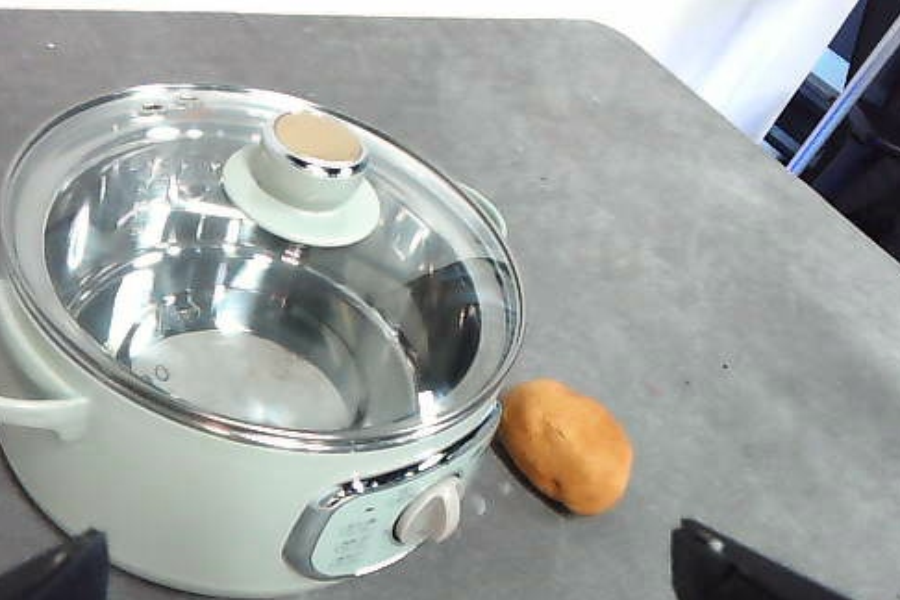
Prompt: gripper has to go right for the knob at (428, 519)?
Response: yes

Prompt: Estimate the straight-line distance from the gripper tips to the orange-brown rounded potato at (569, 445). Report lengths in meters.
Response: The gap from the gripper tips to the orange-brown rounded potato at (569, 445) is around 0.381 m.

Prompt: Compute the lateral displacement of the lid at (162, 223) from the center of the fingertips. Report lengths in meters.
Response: To be in line with the lid at (162, 223), the fingertips should slide 0.121 m left.

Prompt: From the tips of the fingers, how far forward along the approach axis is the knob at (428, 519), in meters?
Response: The forward distance from the fingertips along the tool axis to the knob at (428, 519) is 0.213 m.

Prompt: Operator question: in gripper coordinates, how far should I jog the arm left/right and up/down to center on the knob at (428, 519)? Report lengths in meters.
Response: To line the gripper up with the knob at (428, 519) in its own frame, it should move 0.017 m right and 0.116 m down.

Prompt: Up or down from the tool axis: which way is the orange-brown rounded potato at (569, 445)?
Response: In the tool frame, pointing straight at the orange-brown rounded potato at (569, 445) requires the gripper to move down.

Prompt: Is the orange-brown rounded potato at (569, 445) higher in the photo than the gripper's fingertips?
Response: Yes.

